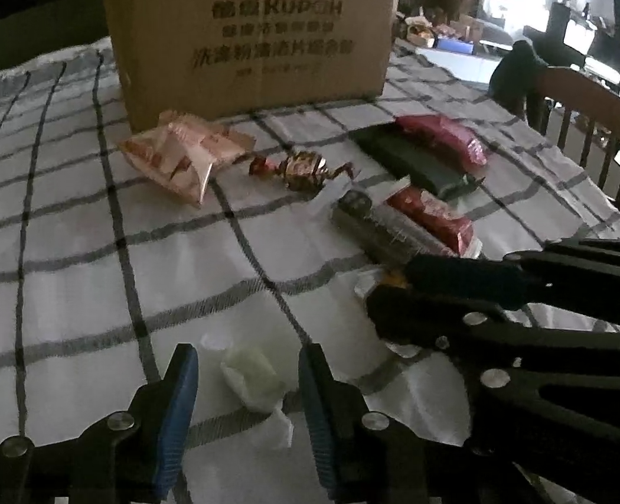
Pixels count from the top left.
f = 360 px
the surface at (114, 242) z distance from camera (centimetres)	16.6
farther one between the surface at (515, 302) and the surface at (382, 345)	surface at (382, 345)
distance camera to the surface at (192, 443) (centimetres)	10.7
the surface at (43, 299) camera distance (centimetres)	13.6
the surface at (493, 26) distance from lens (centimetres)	229.2
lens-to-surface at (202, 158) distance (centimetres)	18.0
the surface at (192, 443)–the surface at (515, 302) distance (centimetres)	12.6
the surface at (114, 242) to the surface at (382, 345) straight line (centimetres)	13.8
